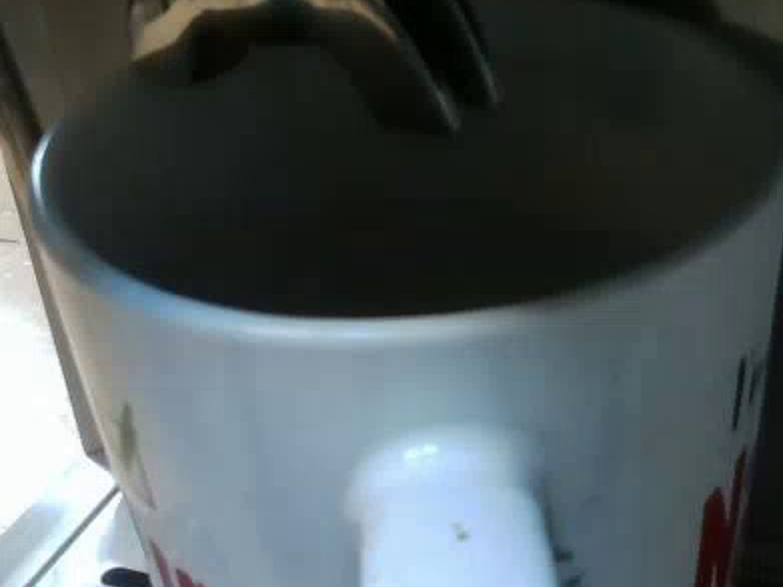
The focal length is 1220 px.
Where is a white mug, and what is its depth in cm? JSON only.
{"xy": [437, 481], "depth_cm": 10.9}
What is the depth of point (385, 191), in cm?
16.9
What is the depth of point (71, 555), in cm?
23.4
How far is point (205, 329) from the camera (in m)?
0.110
